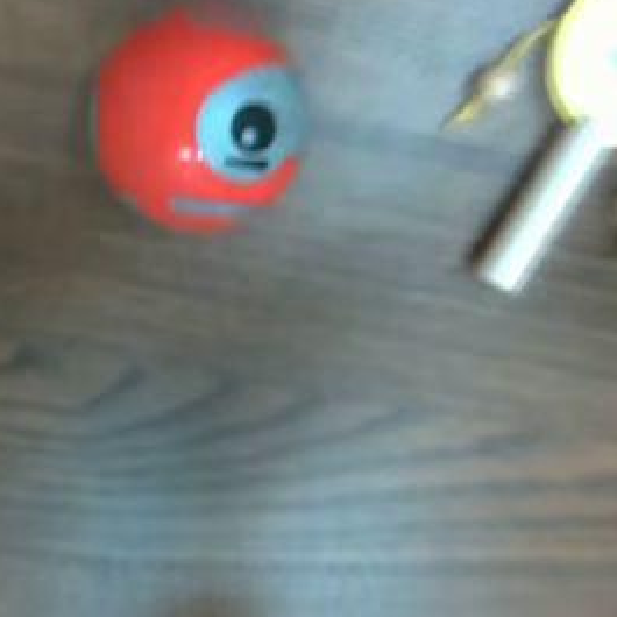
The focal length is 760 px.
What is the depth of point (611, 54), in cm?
21.9
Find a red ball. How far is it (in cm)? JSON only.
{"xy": [199, 108], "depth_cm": 17.9}
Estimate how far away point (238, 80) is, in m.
0.180
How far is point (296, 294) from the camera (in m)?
0.252
